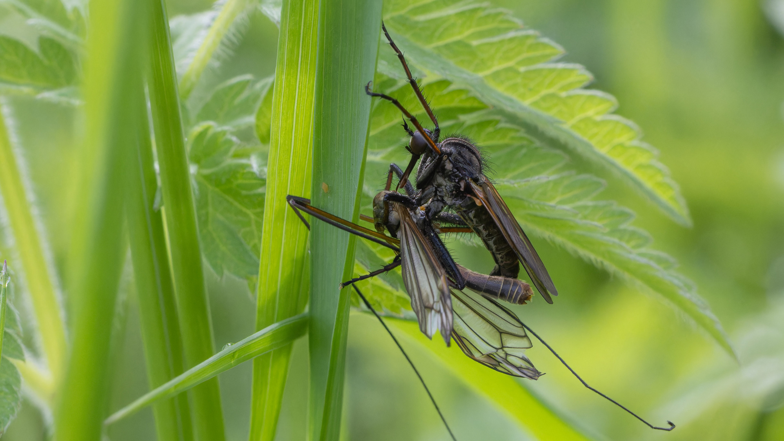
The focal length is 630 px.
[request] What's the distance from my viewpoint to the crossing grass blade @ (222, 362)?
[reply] 4.2 centimetres.
